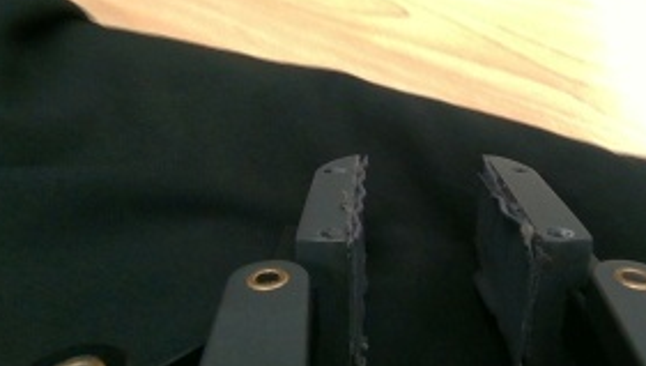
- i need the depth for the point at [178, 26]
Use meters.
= 0.212
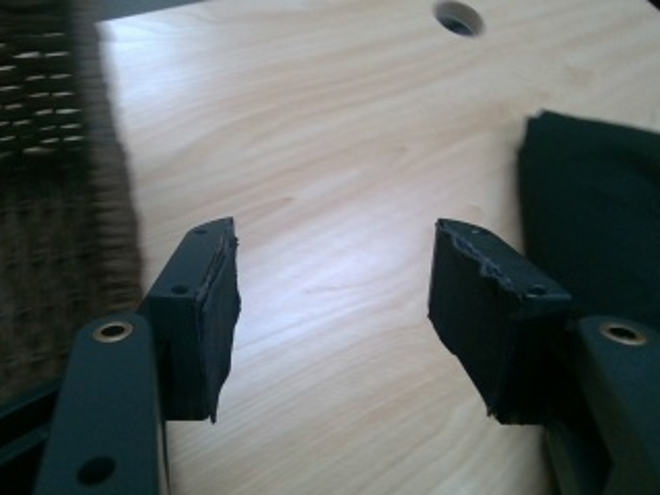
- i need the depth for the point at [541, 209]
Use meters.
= 0.309
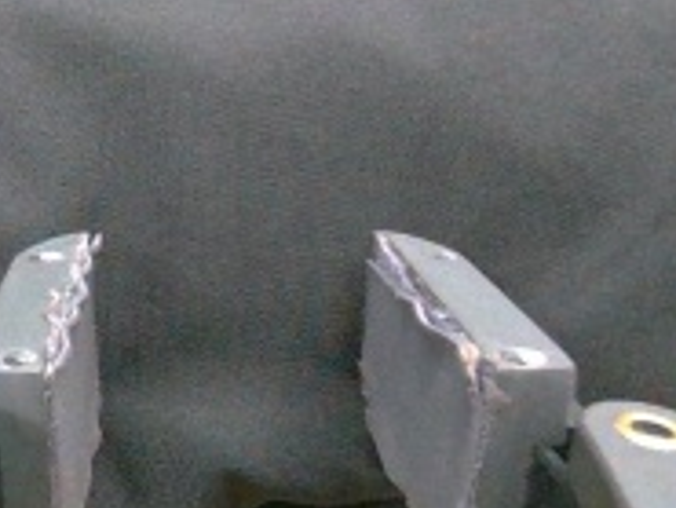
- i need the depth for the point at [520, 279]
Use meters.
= 0.108
